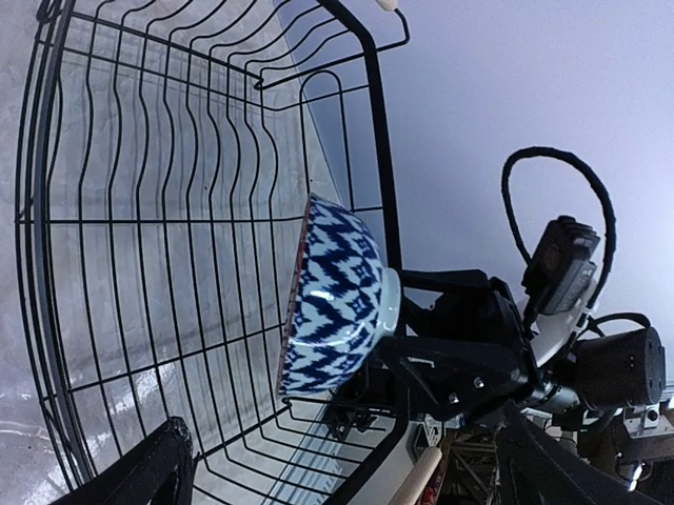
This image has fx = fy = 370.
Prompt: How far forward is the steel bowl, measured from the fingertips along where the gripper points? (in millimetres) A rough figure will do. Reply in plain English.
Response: I can't tell, because I don't see any steel bowl.

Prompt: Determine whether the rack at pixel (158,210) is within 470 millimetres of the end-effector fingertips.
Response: Yes

